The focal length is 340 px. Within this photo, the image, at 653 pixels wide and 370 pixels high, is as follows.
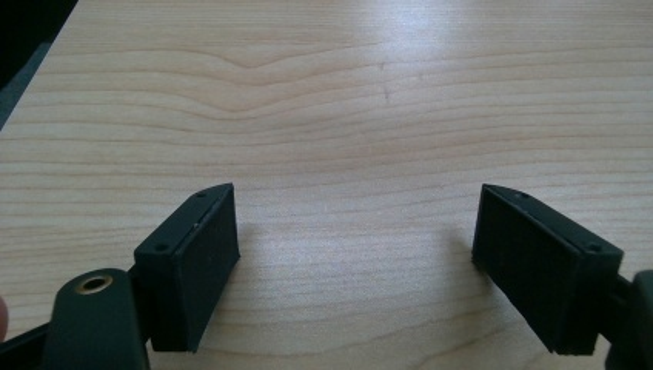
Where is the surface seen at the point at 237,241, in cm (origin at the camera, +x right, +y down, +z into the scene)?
(-2.8, 1.8, 10.7)

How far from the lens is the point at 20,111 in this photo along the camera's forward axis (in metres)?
0.134

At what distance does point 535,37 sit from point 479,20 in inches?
1.03

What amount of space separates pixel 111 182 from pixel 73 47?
81mm

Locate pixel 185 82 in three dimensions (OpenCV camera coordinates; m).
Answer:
(-0.060, -0.044, 0.141)

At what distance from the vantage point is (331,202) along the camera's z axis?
0.115m

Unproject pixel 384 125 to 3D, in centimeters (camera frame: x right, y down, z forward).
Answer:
(2.2, -2.3, 13.0)

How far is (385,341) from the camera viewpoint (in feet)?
0.307

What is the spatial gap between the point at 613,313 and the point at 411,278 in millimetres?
49

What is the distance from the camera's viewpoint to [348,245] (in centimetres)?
10.7

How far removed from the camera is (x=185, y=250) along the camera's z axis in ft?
0.211

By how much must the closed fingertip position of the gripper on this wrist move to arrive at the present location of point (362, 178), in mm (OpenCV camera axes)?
(3, -10, 6)

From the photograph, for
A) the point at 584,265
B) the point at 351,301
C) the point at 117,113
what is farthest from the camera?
the point at 117,113

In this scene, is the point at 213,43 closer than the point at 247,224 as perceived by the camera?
No

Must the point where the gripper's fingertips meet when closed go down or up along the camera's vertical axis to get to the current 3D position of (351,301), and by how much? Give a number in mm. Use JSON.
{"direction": "down", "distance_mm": 27}

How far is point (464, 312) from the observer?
0.320 ft

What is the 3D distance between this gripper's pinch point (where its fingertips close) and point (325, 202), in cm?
1.0

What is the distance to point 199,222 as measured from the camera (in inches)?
2.85

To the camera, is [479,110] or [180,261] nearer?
[180,261]

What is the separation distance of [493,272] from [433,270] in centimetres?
1.9

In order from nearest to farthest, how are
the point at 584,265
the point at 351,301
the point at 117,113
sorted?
the point at 584,265 < the point at 351,301 < the point at 117,113

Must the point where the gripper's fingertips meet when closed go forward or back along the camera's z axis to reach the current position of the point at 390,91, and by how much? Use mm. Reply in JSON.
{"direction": "forward", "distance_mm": 25}

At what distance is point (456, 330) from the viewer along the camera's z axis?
9.5 centimetres

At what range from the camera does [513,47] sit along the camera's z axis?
0.497ft

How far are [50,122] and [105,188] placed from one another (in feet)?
0.142

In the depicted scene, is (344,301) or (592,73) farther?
(592,73)

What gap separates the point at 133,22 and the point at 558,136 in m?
0.195
